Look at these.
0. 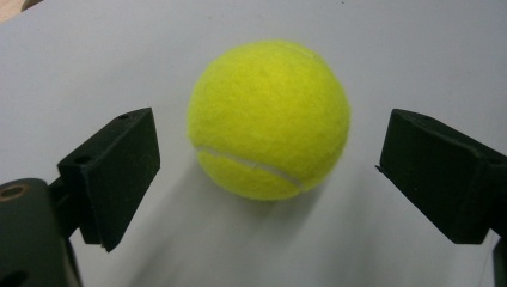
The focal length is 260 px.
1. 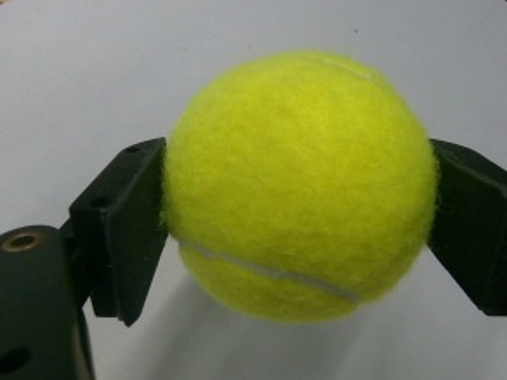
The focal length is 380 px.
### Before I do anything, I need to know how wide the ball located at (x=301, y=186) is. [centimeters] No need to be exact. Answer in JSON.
{"result_cm": 7}

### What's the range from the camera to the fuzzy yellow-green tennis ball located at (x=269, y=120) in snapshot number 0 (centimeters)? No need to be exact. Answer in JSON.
{"result_cm": 8}

